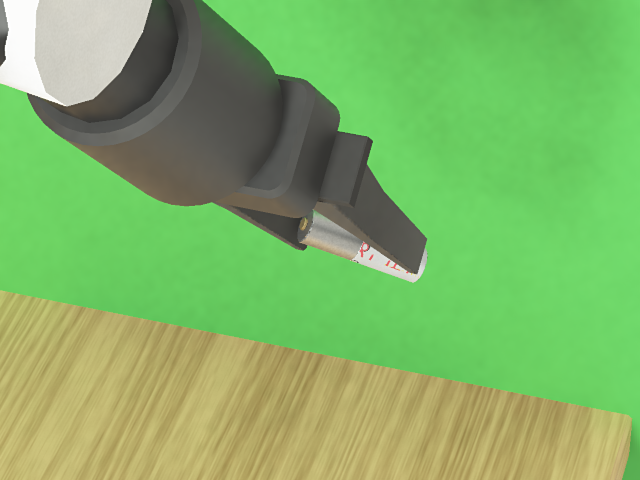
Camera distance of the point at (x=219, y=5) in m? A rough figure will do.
1.15 metres
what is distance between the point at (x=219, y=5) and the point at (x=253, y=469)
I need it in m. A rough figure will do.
0.23 metres
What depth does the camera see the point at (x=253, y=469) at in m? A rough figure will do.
1.22 metres
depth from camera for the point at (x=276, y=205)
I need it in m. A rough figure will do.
0.81 metres
